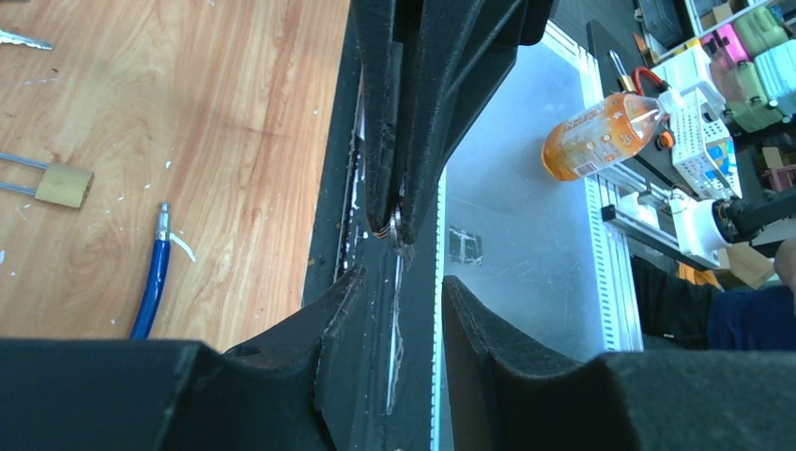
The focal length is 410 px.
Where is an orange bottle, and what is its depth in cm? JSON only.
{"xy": [595, 140], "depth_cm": 60.6}
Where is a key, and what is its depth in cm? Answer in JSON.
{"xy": [23, 41], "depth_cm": 30.9}
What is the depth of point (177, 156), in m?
0.35
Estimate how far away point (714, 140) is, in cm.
117.9
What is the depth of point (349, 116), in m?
0.48
